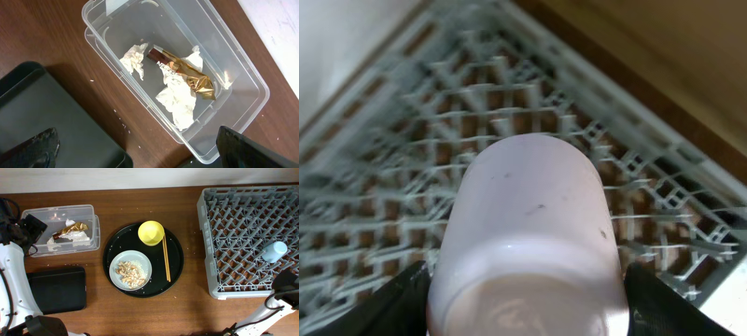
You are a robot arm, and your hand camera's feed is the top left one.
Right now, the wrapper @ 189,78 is 258 millimeters from the gripper tips.
